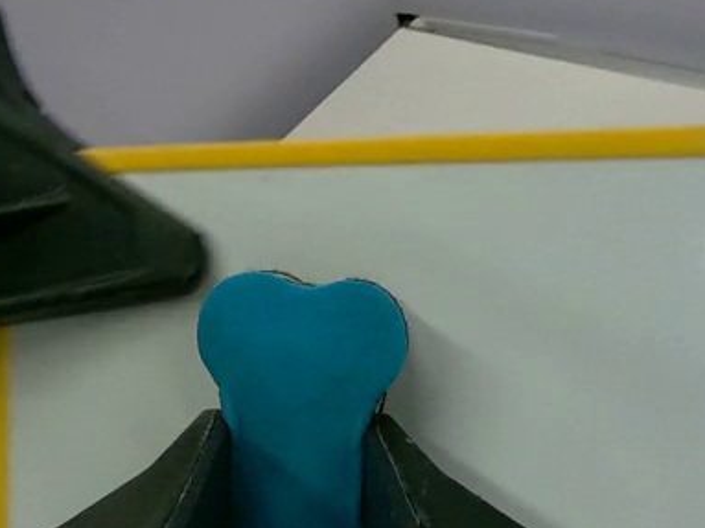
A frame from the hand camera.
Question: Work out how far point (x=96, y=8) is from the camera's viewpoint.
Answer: 64.1 cm

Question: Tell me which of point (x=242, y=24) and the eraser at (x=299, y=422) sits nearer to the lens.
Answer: the eraser at (x=299, y=422)

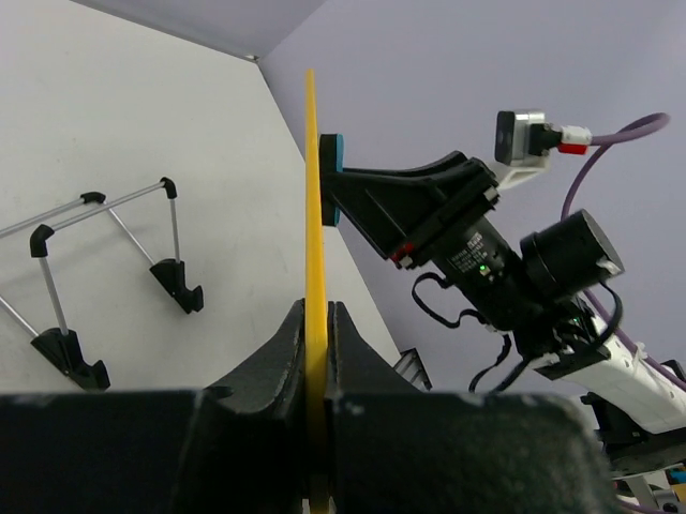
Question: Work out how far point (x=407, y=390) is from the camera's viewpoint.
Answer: 7.4 cm

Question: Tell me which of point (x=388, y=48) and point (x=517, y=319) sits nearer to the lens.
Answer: point (x=517, y=319)

